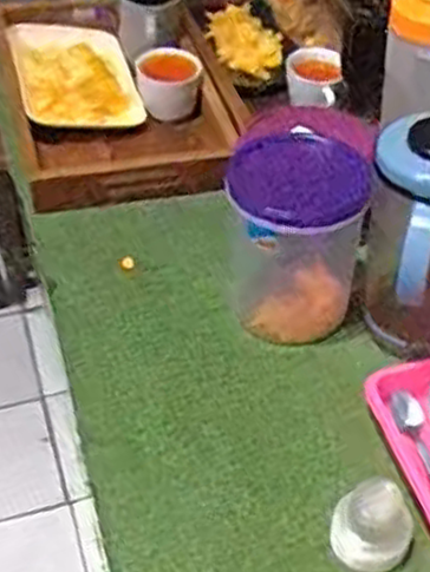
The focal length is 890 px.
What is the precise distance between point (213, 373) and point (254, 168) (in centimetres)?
20.5

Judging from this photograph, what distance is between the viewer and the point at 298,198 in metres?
0.821

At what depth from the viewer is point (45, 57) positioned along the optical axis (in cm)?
127.2

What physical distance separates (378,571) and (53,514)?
128.7 cm

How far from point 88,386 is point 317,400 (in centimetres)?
22.3

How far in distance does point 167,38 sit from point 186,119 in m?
0.182

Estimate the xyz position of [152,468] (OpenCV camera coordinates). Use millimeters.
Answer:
(-54, 162, 793)

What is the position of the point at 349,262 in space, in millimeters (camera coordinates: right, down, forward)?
(140, -25, 922)

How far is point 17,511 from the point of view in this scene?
1.899 meters

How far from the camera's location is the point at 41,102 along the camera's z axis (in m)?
1.171

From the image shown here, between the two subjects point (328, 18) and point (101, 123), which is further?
point (328, 18)

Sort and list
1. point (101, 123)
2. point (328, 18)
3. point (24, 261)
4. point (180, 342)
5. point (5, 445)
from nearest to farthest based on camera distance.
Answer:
point (180, 342) < point (101, 123) < point (328, 18) < point (5, 445) < point (24, 261)

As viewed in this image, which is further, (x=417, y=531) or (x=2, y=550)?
(x=2, y=550)

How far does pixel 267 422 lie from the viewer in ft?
2.724

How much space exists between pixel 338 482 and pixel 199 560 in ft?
0.462

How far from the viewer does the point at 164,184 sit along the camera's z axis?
1.070 meters

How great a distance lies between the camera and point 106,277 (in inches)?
37.97

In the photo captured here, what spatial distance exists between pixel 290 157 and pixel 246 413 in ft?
0.812

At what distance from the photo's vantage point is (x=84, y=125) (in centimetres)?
113.8

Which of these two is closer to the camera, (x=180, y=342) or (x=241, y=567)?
(x=241, y=567)

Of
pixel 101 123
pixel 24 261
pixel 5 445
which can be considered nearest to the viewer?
pixel 101 123

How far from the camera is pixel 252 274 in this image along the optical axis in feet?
3.154

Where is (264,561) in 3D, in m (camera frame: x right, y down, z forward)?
(0.040, 0.228, 0.729)
